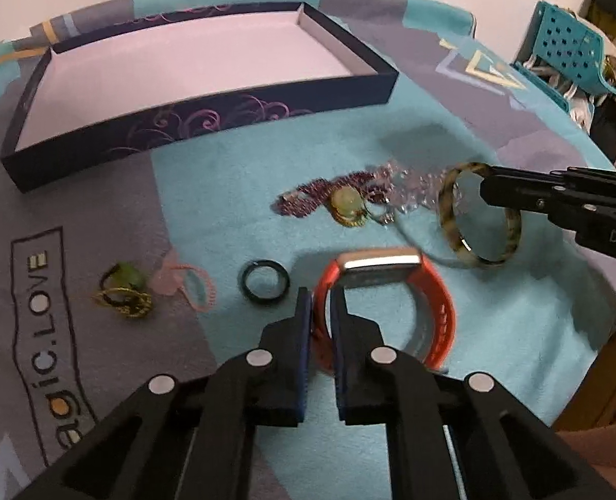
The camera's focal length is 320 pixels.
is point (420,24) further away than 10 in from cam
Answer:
Yes.
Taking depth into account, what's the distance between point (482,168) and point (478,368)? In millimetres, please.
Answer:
112
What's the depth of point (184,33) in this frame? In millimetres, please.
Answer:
257
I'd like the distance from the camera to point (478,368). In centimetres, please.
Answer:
14
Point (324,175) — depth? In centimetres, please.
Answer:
19
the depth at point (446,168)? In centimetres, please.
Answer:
21
